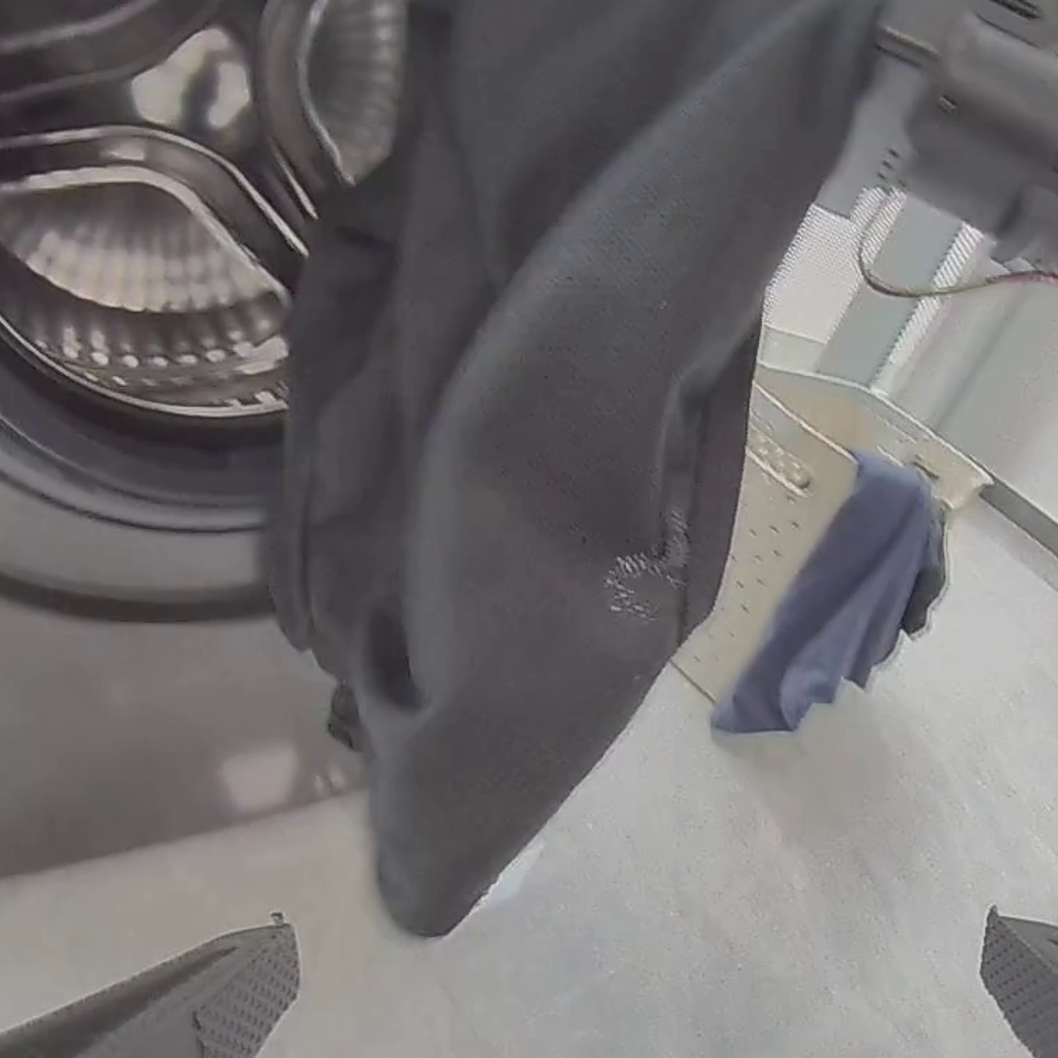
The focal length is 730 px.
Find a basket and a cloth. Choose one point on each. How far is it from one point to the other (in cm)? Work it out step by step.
Basket: pixel (780, 518), depth ~ 76.4 cm
Cloth: pixel (855, 592), depth ~ 71.6 cm
Gap in the image plane ~ 10.2 cm
Depth gap = 76.4 - 71.6 = 4.8 cm
Total distance = sqrt(gap in the image plane**2 + depth gap**2) = sqrt(10.2**2 + 4.8**2) = 11.3 cm
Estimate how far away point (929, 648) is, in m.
1.279
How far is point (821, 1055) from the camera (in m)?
0.545
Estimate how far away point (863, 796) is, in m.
0.861
